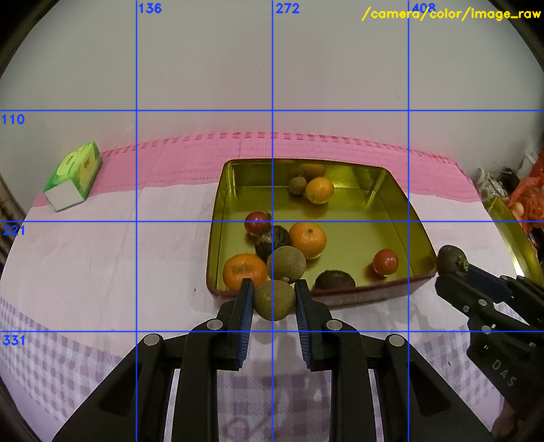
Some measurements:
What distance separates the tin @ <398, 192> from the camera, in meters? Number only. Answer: 0.244
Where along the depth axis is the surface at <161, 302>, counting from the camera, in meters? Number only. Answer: 0.185
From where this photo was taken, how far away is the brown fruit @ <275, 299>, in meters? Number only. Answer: 0.104
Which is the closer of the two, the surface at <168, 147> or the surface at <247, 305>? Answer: surface at <247, 305>
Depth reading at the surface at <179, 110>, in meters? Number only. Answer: 0.337
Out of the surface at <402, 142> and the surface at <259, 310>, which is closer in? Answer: surface at <259, 310>
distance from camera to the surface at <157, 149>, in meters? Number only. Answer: 0.354
